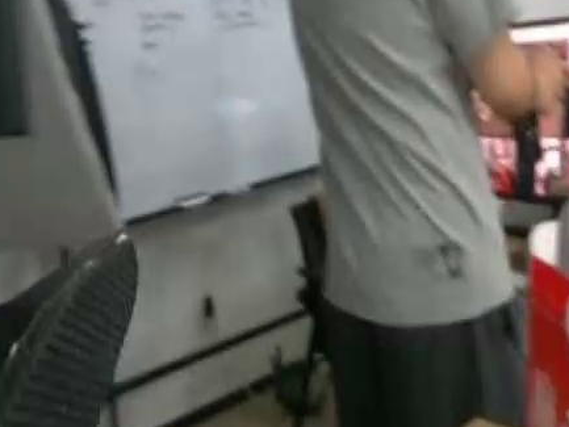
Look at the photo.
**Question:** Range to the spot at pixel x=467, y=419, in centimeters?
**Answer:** 101.0 centimeters.

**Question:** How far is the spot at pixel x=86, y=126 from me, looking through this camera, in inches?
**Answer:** 58.4 inches.

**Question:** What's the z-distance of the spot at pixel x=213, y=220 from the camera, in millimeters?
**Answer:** 2834 millimeters.

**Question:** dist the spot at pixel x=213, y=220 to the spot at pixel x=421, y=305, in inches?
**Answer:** 75.4 inches.

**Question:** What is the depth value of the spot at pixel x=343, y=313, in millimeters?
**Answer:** 1125 millimeters.

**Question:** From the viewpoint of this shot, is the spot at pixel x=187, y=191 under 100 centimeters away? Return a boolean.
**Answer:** False

